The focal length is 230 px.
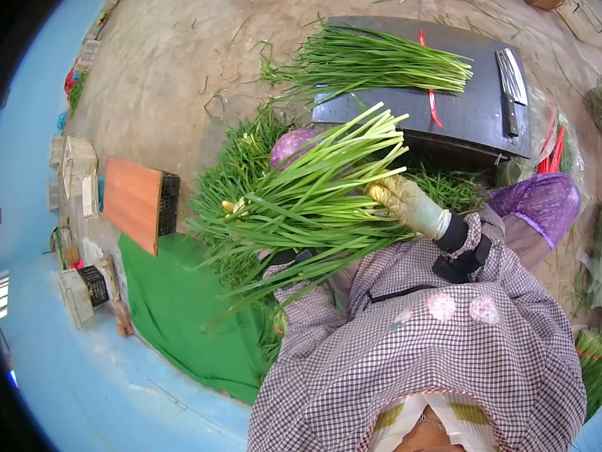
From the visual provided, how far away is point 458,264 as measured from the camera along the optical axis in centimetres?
29.8

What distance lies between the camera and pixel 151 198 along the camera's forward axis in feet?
2.633

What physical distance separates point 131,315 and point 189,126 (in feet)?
4.957

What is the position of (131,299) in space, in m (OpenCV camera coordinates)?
(-1.342, 0.549, 1.370)

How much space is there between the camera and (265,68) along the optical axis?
33.57 inches

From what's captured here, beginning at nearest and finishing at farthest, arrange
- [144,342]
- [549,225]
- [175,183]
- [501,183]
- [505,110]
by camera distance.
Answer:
[549,225]
[505,110]
[501,183]
[175,183]
[144,342]

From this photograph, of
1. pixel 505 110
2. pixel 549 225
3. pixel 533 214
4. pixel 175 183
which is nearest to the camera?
pixel 549 225

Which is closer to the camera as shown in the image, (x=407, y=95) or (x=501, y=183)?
(x=407, y=95)

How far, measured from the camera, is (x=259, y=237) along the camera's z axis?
0.387 metres

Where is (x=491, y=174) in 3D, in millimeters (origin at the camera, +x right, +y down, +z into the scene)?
(660, -187, 594)

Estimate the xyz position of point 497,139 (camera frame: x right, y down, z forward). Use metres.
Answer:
(0.465, -0.217, 0.381)

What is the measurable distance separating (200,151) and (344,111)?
79.5 centimetres

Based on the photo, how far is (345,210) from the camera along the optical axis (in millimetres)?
362

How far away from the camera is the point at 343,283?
1.517 ft

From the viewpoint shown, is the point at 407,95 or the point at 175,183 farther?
the point at 175,183

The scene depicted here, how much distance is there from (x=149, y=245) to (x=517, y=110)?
4.440ft

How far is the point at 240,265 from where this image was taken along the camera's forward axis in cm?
73.1

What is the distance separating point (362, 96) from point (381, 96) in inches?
1.82

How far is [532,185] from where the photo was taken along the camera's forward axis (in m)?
0.305

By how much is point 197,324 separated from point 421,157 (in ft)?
4.499

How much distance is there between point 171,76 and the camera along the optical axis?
3.324 ft

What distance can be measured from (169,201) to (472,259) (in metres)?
1.242

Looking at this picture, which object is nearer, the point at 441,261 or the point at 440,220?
the point at 440,220
